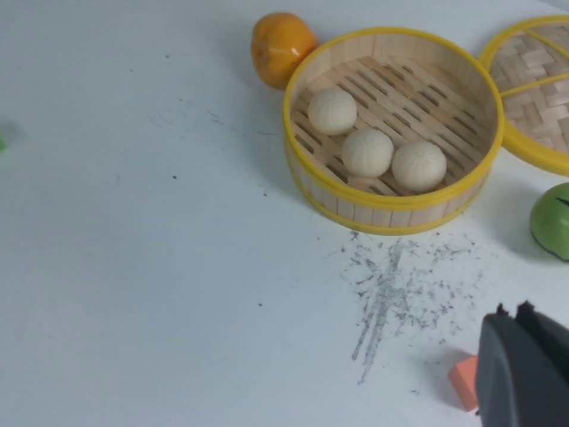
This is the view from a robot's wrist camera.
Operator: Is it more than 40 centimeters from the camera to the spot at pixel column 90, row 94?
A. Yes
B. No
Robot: A
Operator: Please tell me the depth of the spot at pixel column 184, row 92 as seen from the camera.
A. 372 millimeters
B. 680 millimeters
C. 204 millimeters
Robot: B
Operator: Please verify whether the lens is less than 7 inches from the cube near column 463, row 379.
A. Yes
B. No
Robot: B
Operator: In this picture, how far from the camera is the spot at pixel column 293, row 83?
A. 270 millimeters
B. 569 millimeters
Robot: B
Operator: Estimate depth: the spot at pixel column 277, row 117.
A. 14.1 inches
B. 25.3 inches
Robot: B
